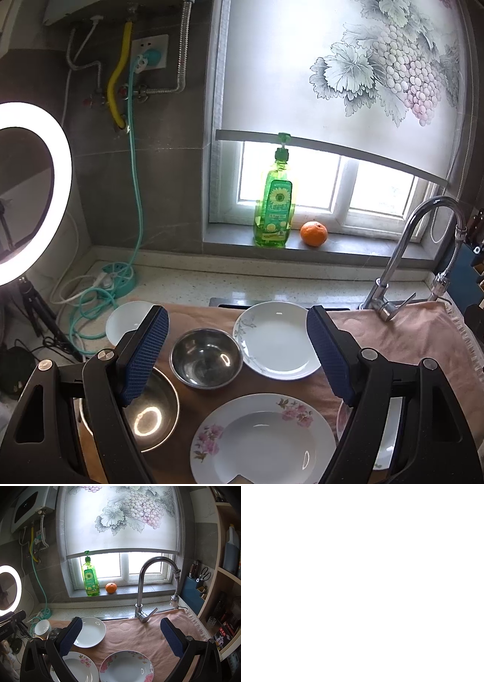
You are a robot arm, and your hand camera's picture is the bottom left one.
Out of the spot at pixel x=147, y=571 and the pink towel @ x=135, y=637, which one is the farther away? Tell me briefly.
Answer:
I think the spot at pixel x=147, y=571.
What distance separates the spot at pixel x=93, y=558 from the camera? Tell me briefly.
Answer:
Around 24.0 inches.
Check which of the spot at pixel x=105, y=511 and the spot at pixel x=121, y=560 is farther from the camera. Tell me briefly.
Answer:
The spot at pixel x=121, y=560 is deeper.
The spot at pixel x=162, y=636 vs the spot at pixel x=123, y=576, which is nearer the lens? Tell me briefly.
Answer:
That's the spot at pixel x=162, y=636.
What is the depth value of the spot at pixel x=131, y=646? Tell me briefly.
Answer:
Its depth is about 13.0 inches.
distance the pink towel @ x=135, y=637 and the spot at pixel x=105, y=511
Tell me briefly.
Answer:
approx 27.0 inches
